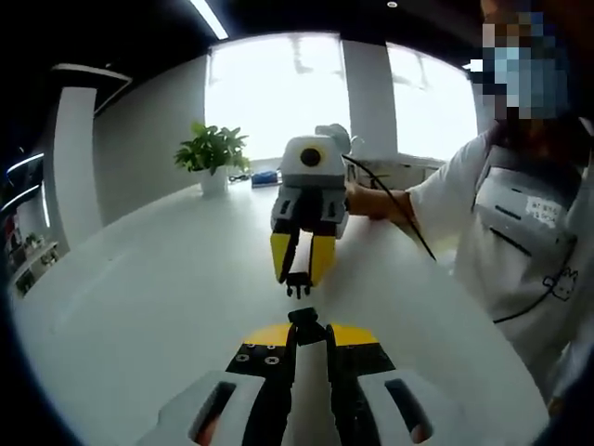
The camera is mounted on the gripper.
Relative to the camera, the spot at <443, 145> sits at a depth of 83.2 inches.
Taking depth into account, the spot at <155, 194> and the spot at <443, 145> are 172.0 inches apart.
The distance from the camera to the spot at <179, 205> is 29.3 inches.
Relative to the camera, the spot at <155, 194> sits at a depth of 92.7 inches.
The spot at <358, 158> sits 87.4 inches from the camera.
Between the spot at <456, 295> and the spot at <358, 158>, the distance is 91.6 inches.
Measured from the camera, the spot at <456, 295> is 6.6 inches away.
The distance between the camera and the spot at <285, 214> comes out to 8.5 inches.
